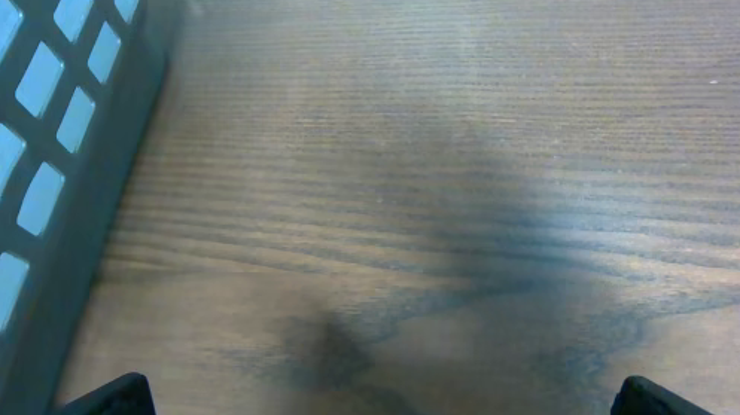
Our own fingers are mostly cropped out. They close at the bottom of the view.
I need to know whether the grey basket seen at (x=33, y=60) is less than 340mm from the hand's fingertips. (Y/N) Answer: Y
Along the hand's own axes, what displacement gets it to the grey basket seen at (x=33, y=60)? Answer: left: 117mm; up: 53mm; forward: 102mm
